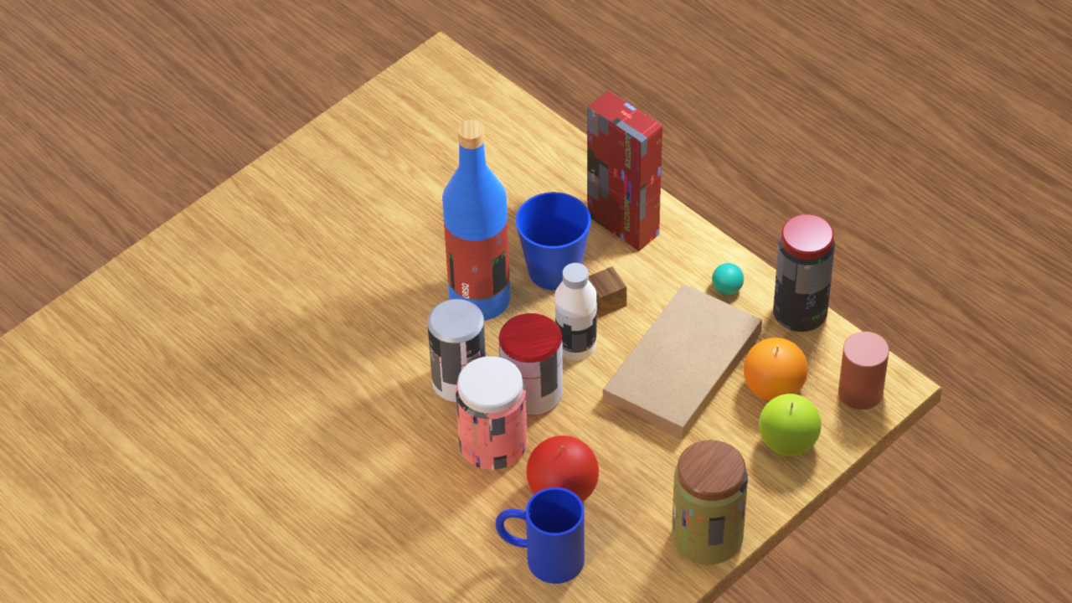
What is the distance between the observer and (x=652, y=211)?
3227mm

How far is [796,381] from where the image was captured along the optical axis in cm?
306.2

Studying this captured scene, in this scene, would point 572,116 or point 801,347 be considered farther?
point 572,116

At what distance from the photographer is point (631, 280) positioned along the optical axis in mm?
3229

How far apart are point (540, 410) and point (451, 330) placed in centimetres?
15.4

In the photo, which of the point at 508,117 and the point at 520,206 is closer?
the point at 520,206

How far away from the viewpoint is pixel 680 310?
10.378ft

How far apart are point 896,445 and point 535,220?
3.641 ft

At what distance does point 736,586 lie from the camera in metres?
3.94

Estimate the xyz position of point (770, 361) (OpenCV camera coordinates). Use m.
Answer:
(0.275, 0.070, 3.057)

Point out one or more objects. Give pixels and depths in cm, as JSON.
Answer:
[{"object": "mug", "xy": [550, 534], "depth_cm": 287.1}, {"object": "box", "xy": [682, 361], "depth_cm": 311.3}]

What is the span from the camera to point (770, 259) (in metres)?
4.36

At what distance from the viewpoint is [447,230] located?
10.139ft

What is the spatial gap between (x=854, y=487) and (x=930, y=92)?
87.7 centimetres

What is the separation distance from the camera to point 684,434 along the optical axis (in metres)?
3.07

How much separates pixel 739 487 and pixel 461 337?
1.256ft

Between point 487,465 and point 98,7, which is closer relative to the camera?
point 487,465

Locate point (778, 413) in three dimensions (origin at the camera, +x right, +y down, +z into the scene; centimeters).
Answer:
(28.1, 13.0, 301.2)
